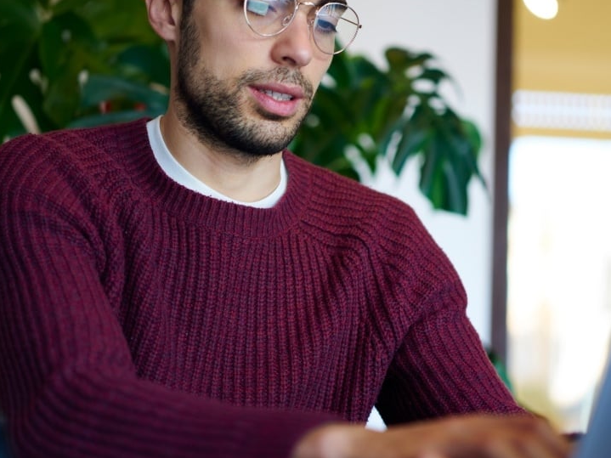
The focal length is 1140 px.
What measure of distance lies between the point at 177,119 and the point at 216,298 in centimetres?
28

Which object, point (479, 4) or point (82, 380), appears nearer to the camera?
point (82, 380)

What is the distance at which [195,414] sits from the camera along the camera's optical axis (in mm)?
868

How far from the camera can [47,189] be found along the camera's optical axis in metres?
1.28

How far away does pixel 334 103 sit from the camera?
239 cm

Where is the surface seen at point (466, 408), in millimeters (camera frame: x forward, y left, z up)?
(1437, -205, -228)

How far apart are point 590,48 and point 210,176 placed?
7.94 ft

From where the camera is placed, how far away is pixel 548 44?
141 inches

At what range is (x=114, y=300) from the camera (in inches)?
53.9

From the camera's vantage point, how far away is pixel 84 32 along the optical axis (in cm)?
210

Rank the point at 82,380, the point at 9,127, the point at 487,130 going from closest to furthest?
the point at 82,380, the point at 9,127, the point at 487,130

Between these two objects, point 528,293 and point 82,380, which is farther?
point 528,293

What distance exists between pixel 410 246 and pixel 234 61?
347 mm

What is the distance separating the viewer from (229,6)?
1.54 m

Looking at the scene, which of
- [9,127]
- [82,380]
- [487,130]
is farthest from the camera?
[487,130]

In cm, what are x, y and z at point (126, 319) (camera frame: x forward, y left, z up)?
(140, 22, -11)

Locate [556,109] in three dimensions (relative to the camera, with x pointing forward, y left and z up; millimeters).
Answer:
(3562, -790, 378)

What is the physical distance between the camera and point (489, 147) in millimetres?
3394

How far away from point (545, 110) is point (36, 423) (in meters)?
2.82

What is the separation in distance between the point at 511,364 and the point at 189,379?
2.23m

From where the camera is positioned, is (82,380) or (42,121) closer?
(82,380)

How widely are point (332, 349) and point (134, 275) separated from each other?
10.8 inches

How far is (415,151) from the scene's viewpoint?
2.42 meters
